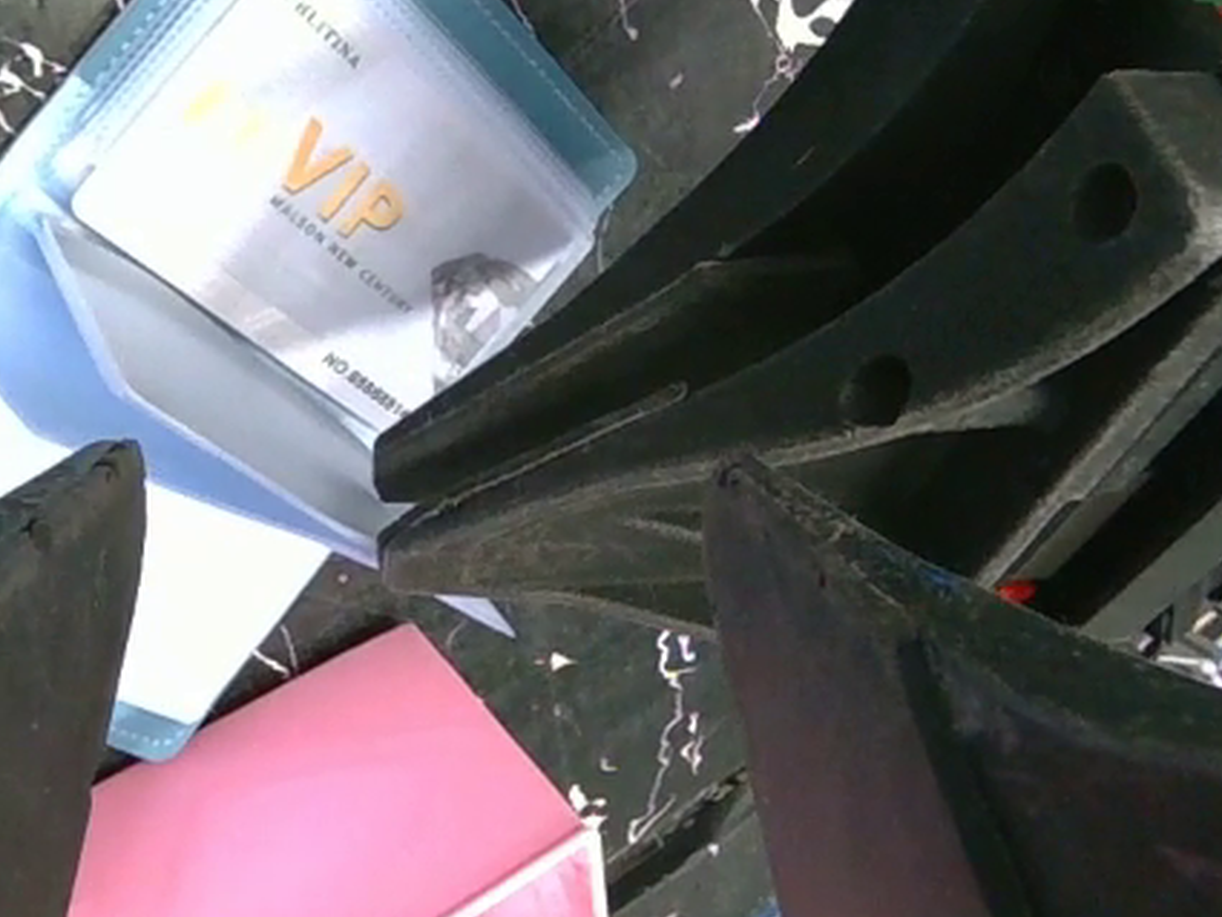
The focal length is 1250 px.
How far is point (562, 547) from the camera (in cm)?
18.1
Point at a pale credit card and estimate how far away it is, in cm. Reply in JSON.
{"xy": [329, 188], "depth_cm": 21.2}
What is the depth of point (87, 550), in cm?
12.8
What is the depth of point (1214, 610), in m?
0.540
